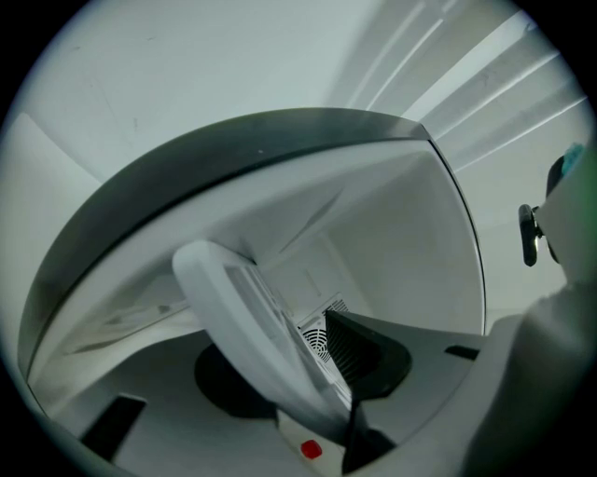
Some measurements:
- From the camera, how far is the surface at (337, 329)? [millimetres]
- About 81mm.
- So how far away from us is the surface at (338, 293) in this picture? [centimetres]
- About 23.6cm.
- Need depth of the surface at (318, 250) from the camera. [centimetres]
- About 23.9cm.
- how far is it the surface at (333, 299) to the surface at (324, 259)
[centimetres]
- About 7.3cm.
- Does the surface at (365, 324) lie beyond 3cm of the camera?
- Yes.
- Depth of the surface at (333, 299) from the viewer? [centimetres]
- About 23.2cm.
